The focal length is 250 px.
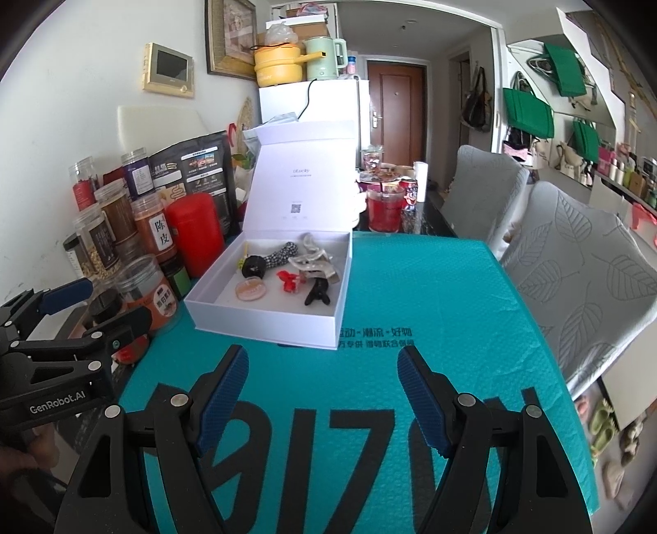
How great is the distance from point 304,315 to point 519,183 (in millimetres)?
748

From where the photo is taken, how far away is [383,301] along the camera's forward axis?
38.9cm

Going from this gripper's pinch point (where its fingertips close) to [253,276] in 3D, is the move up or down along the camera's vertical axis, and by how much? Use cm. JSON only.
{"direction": "up", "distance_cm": 4.3}

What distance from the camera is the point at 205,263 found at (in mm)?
457

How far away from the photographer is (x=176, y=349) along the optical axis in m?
0.325

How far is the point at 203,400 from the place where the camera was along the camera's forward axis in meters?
0.074

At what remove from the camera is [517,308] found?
33.2cm

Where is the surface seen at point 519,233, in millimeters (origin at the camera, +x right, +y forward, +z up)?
(495, 488, 118)

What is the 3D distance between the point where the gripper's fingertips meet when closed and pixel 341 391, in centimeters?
17.0

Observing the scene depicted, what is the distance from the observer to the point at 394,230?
1.879 feet

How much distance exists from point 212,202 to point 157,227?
12.1 centimetres

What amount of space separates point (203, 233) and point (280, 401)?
1.076 feet

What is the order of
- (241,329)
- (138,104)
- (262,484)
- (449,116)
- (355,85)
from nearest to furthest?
1. (262,484)
2. (241,329)
3. (138,104)
4. (355,85)
5. (449,116)

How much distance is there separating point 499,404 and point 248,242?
1.711 feet

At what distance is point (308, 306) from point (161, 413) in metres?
0.324

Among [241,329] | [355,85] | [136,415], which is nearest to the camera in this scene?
[136,415]

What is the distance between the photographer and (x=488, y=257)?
1.451 ft

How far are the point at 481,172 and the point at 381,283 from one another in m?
0.740

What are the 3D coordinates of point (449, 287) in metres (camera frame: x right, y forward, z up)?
(0.218, 0.399, -0.013)

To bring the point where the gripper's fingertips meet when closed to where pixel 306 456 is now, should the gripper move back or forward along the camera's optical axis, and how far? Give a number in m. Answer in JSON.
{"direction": "forward", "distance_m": 0.080}

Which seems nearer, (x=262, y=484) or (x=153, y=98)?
(x=262, y=484)

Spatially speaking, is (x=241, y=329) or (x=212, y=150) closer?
(x=241, y=329)

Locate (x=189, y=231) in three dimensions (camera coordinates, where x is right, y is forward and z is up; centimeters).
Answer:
(-24.4, 40.9, 8.8)

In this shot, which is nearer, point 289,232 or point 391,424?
point 391,424

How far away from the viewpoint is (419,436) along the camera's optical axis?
0.706 feet

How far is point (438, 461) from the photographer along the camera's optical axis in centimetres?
18.7

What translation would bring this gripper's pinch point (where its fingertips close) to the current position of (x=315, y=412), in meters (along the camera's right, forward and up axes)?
(-0.009, 0.121, -0.108)
